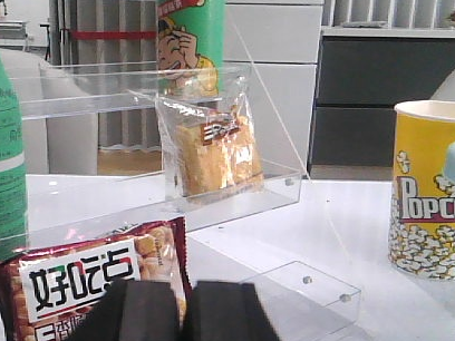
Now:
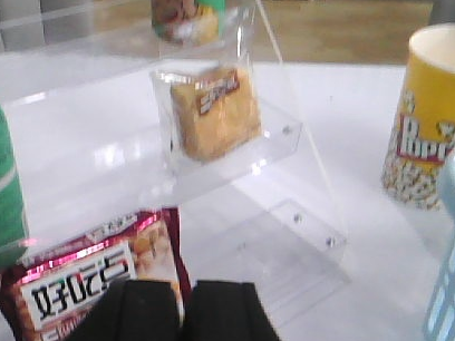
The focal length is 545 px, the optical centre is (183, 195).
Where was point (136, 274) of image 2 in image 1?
[140, 278]
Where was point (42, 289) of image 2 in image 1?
[41, 273]
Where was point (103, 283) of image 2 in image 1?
[105, 281]
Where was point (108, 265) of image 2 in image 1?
[112, 261]
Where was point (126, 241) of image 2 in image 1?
[131, 239]
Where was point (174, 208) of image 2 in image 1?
[180, 218]
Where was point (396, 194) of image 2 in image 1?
[406, 264]
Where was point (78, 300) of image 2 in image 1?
[78, 294]
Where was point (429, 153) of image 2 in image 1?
[432, 211]
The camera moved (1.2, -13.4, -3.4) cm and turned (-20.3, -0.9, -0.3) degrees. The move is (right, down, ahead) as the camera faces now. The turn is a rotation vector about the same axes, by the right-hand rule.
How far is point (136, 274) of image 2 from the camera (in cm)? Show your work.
Same point in image 1: (140, 278)
Lens distortion: small
Without the rotation = (140, 278) rotated by (20.3, 0.9, 0.3) degrees = (148, 83)
Disparity in y = 83 - 274 = -191 px
Pixels from centre = 83 - 195 = -112 px
Depth = (focal length · move down - pixels from centre · move ahead) / disparity = (545 · (-13.4) - (-112) · (-3.4)) / (-191) = (-7303 - 380.8) / (-191) = -7683.8 / (-191) = 40.2 cm
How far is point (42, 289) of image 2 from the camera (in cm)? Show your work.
Same point in image 1: (41, 273)
Lens distortion: small
Without the rotation = (41, 273) rotated by (20.3, 0.9, 0.3) degrees = (49, 77)
Disparity in y = 77 - 289 = -212 px
Pixels from centre = 77 - 195 = -118 px
Depth = (focal length · move down - pixels from centre · move ahead) / disparity = (545 · (-13.4) - (-118) · (-3.4)) / (-212) = (-7303 - 401.2) / (-212) = -7704.2 / (-212) = 36.3 cm
